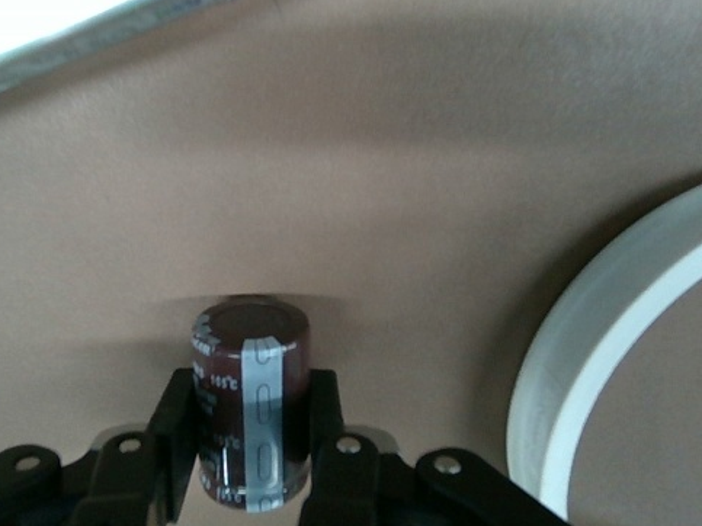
To pick up the capacitor, how wide is it across?
2.7 centimeters
If you measured the capacitor with a tape, what would you get along its longest side?
5.4 centimeters
Compute the depth of the white curved bracket in camera coordinates.
13.4 centimeters
